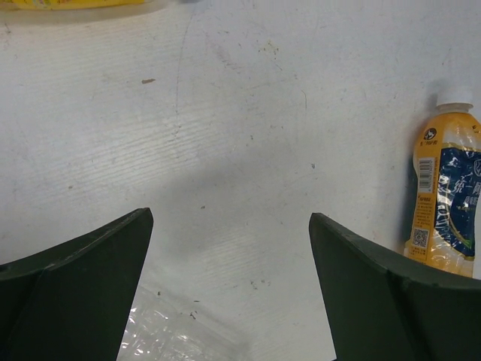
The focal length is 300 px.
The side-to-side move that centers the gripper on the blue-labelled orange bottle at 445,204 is 0.202 meters right.
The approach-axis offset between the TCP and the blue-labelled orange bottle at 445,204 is 0.085 meters.
